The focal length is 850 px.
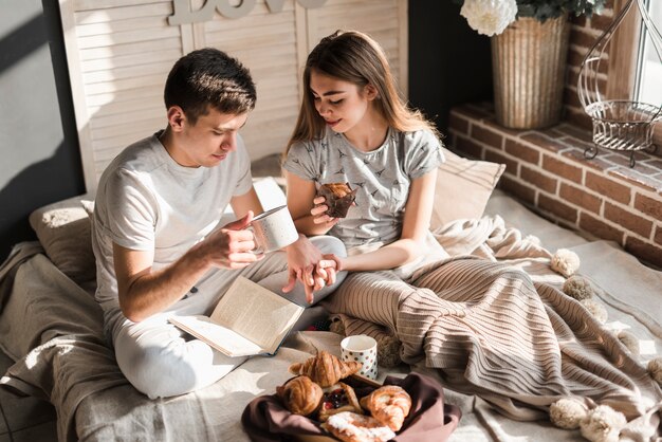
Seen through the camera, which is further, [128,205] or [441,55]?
[441,55]

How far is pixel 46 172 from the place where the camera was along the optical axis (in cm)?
314

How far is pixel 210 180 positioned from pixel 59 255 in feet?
2.75

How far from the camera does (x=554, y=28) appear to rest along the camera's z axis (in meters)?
3.31

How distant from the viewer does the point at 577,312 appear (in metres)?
2.46

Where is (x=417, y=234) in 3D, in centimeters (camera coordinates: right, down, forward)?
(27, 4, 262)

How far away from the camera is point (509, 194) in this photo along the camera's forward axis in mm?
3588

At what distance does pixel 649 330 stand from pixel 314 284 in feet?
3.31

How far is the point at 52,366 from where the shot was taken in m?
2.39

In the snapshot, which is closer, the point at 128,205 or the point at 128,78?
the point at 128,205

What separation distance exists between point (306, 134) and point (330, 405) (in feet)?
3.09

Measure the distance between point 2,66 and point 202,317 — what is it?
1.24m

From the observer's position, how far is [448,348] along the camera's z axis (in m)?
2.23

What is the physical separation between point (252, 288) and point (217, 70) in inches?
27.2

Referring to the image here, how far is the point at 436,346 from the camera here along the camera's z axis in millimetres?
2213

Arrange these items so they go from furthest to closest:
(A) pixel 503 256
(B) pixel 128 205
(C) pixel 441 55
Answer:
(C) pixel 441 55 > (A) pixel 503 256 > (B) pixel 128 205

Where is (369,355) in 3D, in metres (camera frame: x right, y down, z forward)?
(0.10, 0.35, 2.17)

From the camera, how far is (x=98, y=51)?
3.13m

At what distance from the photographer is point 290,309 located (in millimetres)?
2400

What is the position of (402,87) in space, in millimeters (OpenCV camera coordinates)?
(315, -591, 3738)

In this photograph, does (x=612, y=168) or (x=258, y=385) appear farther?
(x=612, y=168)

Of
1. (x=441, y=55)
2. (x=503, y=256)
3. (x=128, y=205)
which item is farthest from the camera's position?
(x=441, y=55)

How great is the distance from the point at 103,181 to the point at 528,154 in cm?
185
